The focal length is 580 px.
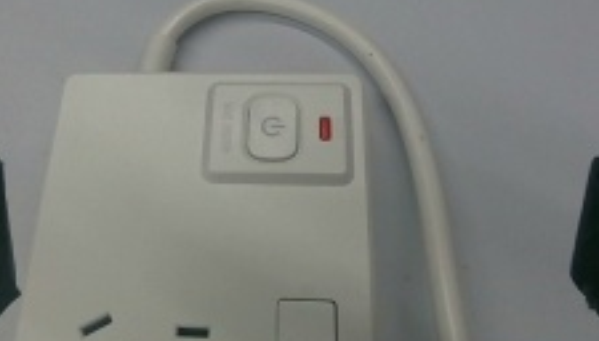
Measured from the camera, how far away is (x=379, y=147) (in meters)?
0.18

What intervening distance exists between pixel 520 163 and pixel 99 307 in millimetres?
124

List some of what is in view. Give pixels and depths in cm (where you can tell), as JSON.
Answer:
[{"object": "white cable", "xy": [416, 142]}, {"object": "lit red lamp", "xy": [326, 129], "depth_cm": 15.1}, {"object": "strip", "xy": [206, 289], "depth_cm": 13.7}, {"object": "power button", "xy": [272, 131], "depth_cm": 15.0}]

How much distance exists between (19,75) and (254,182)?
0.320 ft

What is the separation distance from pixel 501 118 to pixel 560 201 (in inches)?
1.13

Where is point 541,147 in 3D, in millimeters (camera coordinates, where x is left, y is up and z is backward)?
(-70, 7, -178)

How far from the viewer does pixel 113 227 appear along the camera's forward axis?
14.3 cm

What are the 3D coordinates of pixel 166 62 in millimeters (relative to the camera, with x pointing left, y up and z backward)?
(42, 34, -179)

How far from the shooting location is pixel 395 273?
0.540 ft

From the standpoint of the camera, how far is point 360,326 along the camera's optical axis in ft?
0.44

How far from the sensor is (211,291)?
5.40 inches

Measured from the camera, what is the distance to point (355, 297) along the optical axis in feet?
0.45

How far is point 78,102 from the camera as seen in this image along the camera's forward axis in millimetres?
156

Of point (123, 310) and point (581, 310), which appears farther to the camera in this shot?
point (581, 310)

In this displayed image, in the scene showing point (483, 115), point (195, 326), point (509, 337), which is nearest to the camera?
point (195, 326)

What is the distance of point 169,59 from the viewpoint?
181 mm

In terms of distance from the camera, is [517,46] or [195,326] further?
[517,46]

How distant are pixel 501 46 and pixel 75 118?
133 millimetres
